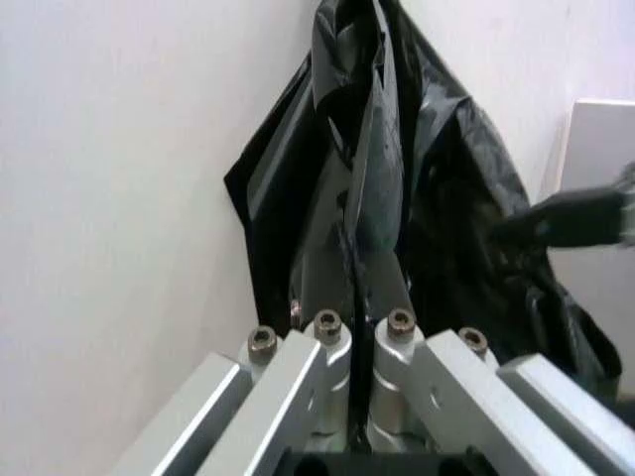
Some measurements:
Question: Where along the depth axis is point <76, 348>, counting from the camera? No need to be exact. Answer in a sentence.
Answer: In camera coordinates, point <76, 348> has a depth of 25cm.

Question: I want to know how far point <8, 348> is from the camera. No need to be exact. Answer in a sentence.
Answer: Point <8, 348> lies at roughly 23cm from the camera.

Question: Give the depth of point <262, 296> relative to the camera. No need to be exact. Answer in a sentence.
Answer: Point <262, 296> sits 29cm from the camera.

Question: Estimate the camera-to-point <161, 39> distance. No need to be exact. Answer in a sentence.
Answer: The camera is separated from point <161, 39> by 24cm.

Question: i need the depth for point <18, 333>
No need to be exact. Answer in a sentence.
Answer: Measured from the camera, point <18, 333> is 23cm away.

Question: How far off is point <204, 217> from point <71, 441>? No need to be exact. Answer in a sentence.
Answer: The vector from point <71, 441> to point <204, 217> has a length of 18cm.

